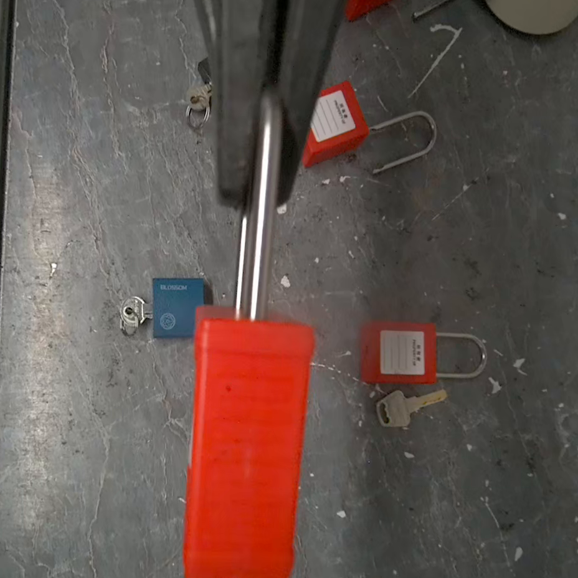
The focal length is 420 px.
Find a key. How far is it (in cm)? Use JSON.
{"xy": [395, 407], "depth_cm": 29.7}
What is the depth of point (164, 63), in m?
0.305
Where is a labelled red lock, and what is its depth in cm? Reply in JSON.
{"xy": [253, 357], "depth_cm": 7.0}
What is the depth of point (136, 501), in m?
0.282
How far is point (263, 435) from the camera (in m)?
0.072
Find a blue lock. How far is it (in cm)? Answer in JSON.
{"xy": [179, 295], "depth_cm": 27.9}
